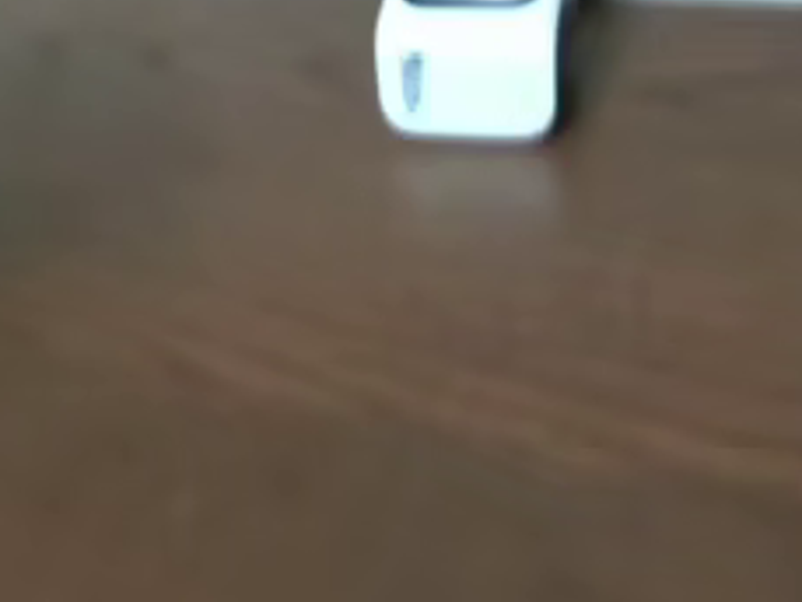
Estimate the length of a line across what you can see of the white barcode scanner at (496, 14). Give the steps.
Actual size ≈ 8.7 cm
Edges: (379, 14), (565, 14)
Size in the image = 565 - 379 = 186 px
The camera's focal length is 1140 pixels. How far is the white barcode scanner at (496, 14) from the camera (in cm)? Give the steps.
Depth = focal length * actual size / size in the image = 1140 * 8.7 / 186 = 53.3 cm
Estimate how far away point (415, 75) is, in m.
0.541
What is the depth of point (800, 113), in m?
0.535
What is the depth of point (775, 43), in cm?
58.8
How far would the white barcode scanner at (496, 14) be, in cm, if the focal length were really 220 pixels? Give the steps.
Depth = focal length * actual size / size in the image = 220 * 8.7 / 186 = 10.3 cm
